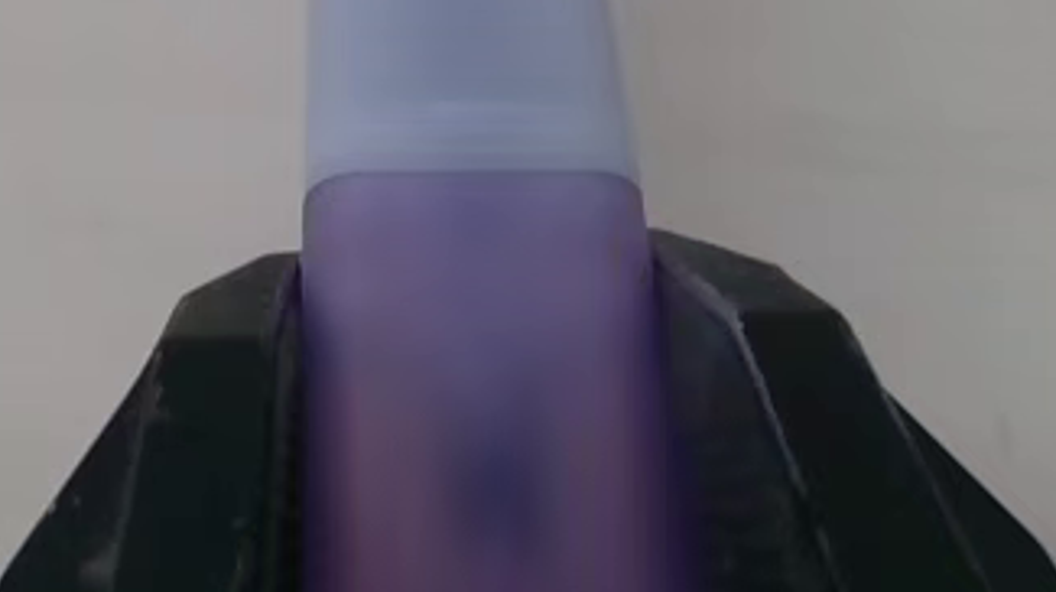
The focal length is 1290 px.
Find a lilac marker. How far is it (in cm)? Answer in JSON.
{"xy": [485, 463], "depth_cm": 8.0}
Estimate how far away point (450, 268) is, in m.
0.087
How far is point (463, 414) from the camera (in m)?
0.082
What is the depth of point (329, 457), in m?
0.081
